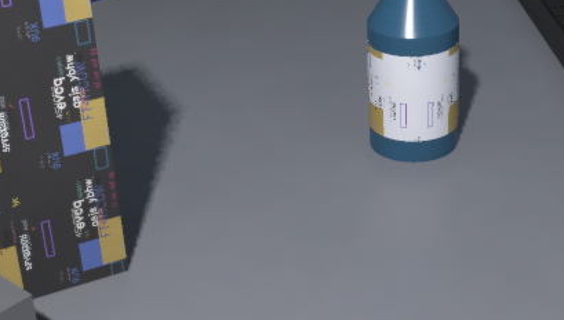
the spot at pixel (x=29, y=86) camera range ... 54.4 cm.
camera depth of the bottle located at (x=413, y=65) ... 67.1 cm.
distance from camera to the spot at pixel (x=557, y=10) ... 86.4 cm.
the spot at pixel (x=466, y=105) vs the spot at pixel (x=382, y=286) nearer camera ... The spot at pixel (x=382, y=286).
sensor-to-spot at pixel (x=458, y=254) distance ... 61.3 cm.
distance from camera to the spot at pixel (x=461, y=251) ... 61.5 cm.
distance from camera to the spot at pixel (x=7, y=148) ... 55.3 cm.
